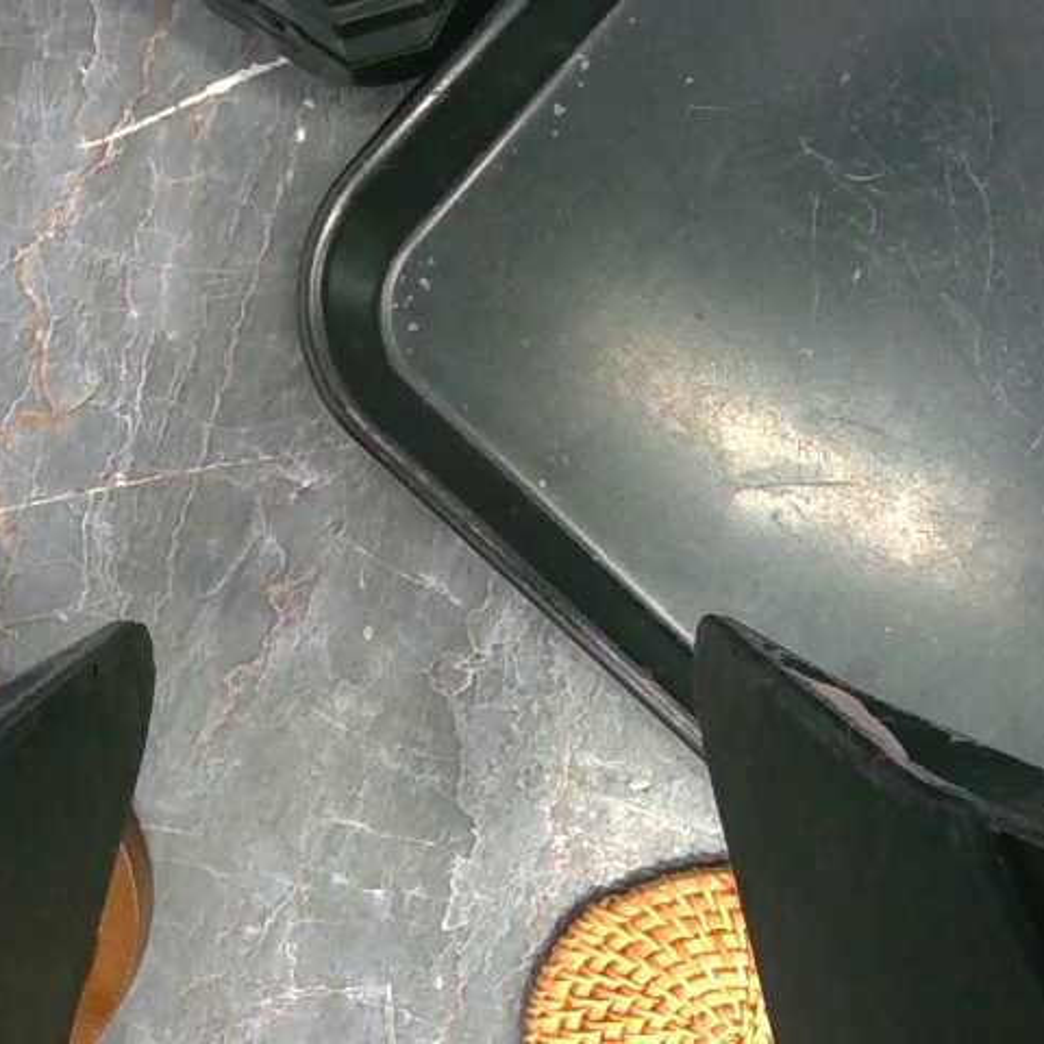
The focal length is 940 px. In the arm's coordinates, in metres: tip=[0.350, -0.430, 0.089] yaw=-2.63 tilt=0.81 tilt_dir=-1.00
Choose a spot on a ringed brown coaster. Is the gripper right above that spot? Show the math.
Ringed brown coaster: at (649, 977)
Spot straight below the gripper: (441, 582)
Gap right in the image ≈ 0.049 m
Gap up in the image ≈ -0.096 m
Image right, in the arm's axes = (cos(yaw), sin(yaw)) = (cos(-2.63), sin(-2.63)) = (-0.872, -0.490)
Image up, in the arm's axes = (-sin(yaw), cos(yaw)) = (0.490, -0.872)
Move = gap right · image right + gap up · image up = 0.049 · (-0.872, -0.490) + (-0.096) · (0.490, -0.872) = (-0.090, 0.060) m
Goal = tip + move = (0.350, -0.430) + (-0.090, 0.060) = (0.260, -0.370) m
Length of the move = √((-0.090)² + 0.060²) = 0.108 m
Lined up (within 0.02 m)? 0.108 ≥ 0.02, so no
